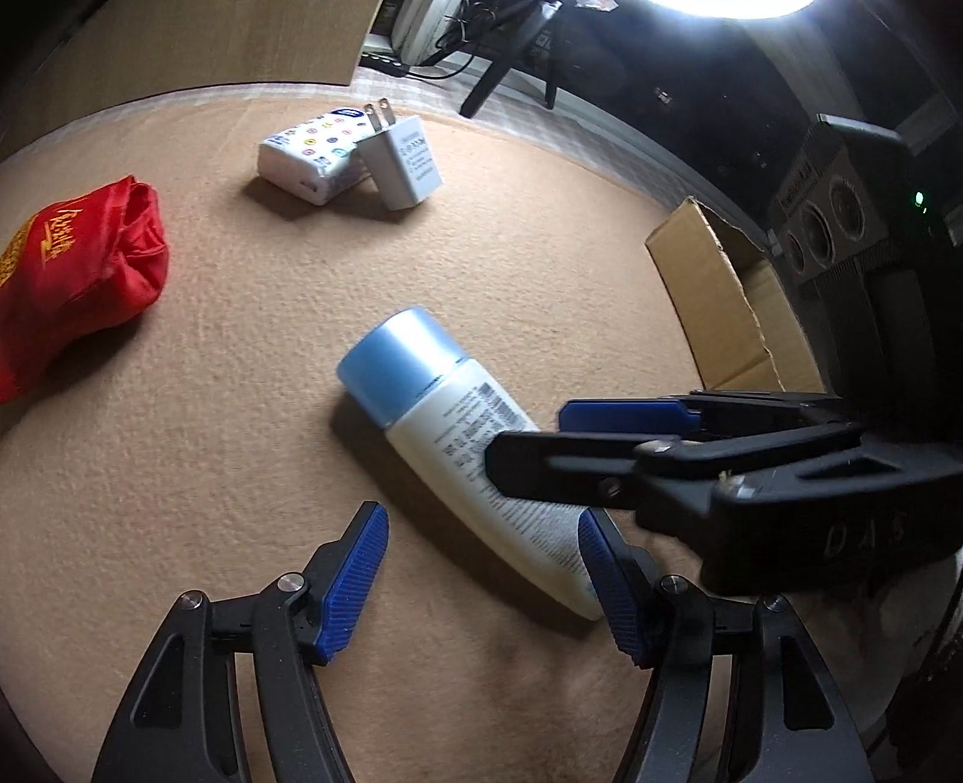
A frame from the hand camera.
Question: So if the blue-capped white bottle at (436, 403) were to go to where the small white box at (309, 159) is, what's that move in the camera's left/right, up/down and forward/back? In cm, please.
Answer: left 7.3 / up 12.4 / forward 2.7

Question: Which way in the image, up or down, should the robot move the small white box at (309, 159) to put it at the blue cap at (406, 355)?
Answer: down

